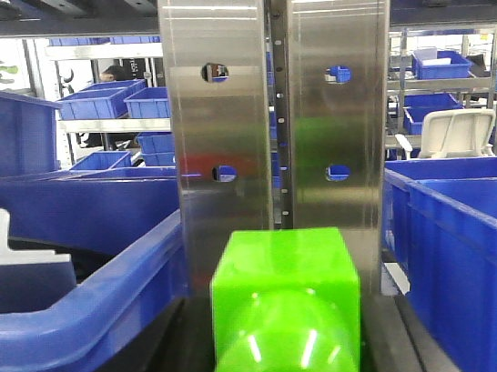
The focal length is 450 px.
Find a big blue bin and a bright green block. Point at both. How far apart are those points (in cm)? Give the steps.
Big blue bin: pixel (491, 274), depth ≈ 31.9 cm
Bright green block: pixel (283, 274), depth ≈ 9.2 cm
Gap across the image ≈ 15.4 cm
Depth gap = 31.9 - 9.2 = 22.7 cm
Straight-line distance = √(gap across the image² + depth gap²) = √(15.4² + 22.7²) = 27.4 cm
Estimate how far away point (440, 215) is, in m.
0.432
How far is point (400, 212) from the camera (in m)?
0.572
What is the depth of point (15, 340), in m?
0.131
